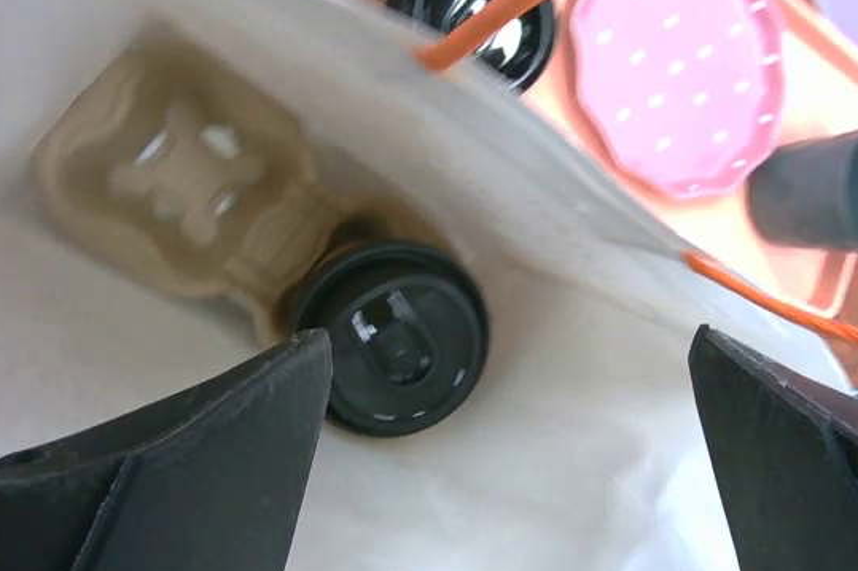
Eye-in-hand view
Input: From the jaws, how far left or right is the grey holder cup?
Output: Right 8.8 inches
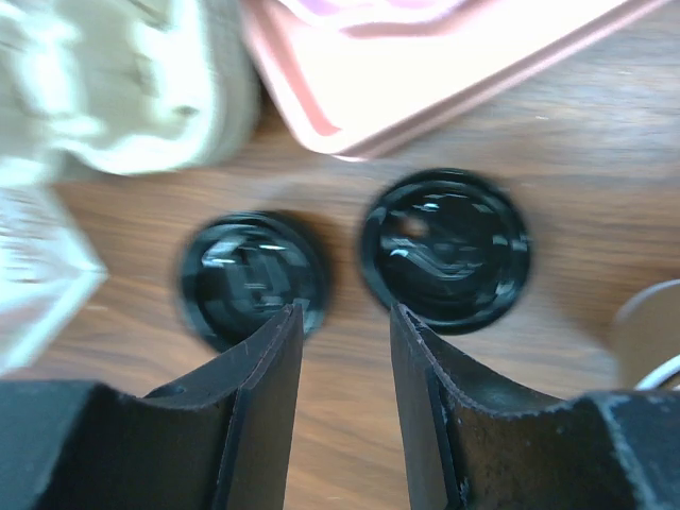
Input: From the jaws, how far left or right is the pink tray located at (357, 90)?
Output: Right 0.2 inches
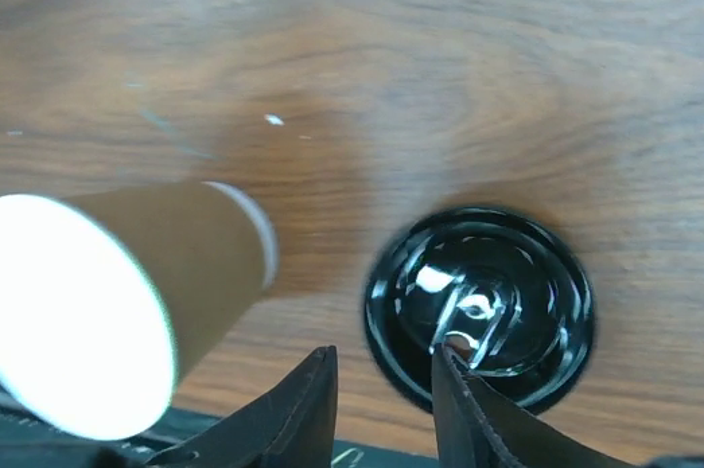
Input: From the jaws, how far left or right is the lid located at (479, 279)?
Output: Right 1.5 inches
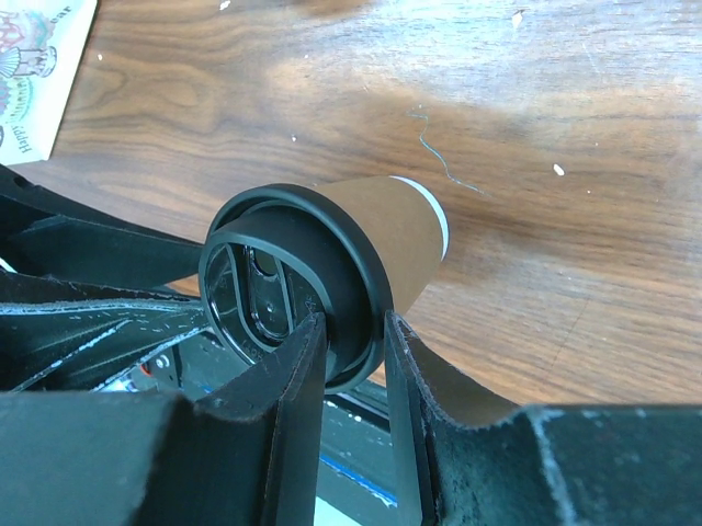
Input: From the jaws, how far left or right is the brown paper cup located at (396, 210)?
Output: Right 0.7 inches
